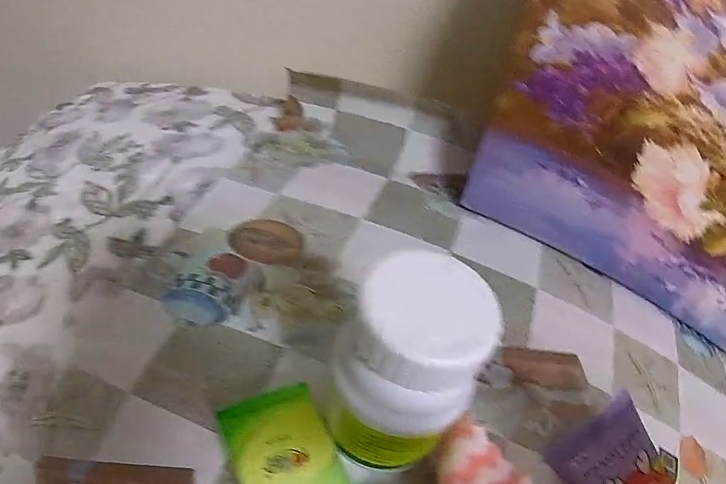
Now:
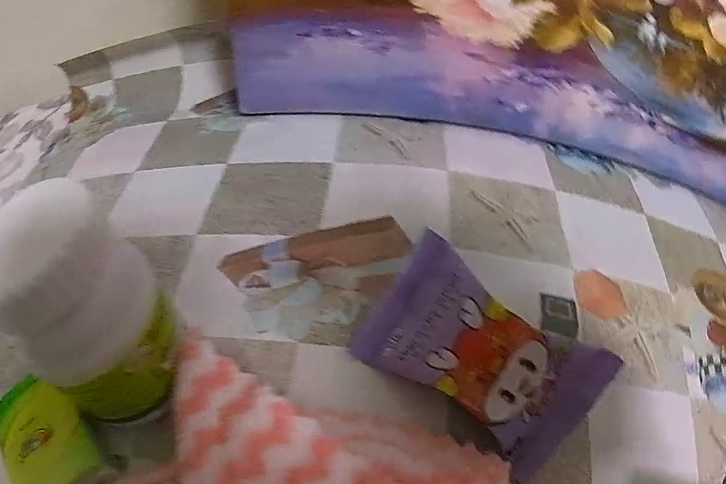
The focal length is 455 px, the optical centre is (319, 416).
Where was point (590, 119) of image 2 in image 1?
[713, 312]
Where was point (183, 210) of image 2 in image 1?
hidden
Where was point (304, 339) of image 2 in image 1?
[511, 438]
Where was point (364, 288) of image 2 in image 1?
[554, 409]
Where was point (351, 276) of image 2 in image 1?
[547, 397]
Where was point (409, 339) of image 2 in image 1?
[593, 463]
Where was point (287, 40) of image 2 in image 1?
[527, 163]
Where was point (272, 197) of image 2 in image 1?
hidden
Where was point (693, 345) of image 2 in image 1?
out of view
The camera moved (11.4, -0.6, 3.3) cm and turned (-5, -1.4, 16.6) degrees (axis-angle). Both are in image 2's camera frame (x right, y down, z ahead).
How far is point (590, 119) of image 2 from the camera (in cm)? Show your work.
In image 1: (713, 312)
Lens distortion: too large to triangulate
Depth ~ 21.0 cm
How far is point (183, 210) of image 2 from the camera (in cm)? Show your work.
In image 1: hidden, so can't triangulate
Depth ~ 23.2 cm
